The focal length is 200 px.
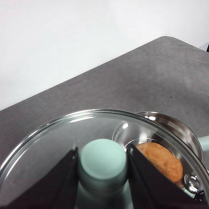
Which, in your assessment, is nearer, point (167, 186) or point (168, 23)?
point (167, 186)

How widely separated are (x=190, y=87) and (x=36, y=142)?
64.2 cm

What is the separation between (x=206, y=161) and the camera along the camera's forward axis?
49.4 cm

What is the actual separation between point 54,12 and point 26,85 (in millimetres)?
226

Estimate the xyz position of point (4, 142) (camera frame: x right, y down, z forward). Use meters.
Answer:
(-0.259, 0.097, 0.510)

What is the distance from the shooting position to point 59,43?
599 millimetres

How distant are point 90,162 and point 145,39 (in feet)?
2.865

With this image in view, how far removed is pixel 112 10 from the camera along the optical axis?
66.5 centimetres

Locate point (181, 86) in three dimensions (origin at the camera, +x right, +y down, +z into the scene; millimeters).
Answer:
(271, -65, 702)

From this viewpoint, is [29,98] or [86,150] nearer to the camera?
[86,150]

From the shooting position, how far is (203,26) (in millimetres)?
1236

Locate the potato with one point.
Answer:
[160, 161]

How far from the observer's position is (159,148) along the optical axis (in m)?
0.178

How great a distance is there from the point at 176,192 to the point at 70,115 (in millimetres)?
142

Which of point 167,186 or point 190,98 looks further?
point 190,98

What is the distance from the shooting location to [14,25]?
0.484 meters

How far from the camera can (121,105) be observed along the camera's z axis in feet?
2.035

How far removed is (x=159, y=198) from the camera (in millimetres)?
70
